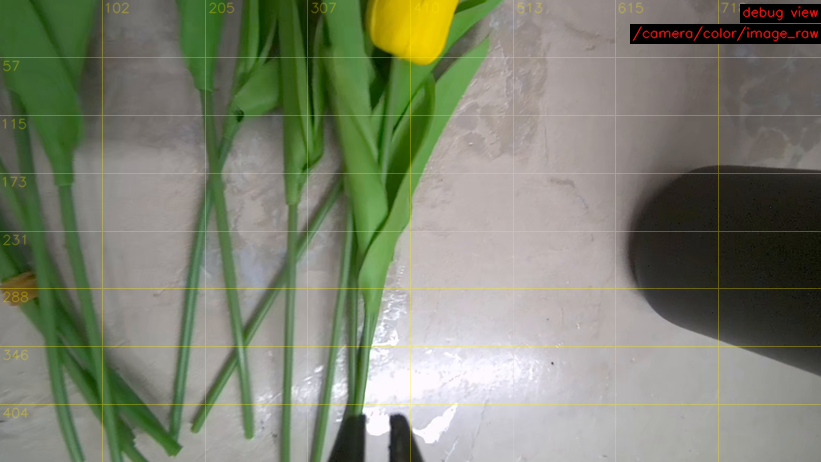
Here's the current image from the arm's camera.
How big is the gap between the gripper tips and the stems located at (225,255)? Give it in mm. 118
